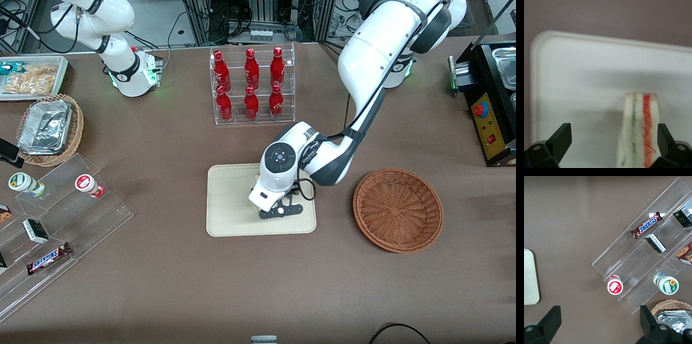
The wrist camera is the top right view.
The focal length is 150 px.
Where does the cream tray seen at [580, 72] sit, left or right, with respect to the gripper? Left
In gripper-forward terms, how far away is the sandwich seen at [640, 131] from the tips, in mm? 29 millimeters
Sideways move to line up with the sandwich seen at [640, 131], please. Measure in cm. Right by 3.0 centimeters
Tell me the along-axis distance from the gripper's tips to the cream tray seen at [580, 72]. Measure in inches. 3.2 inches
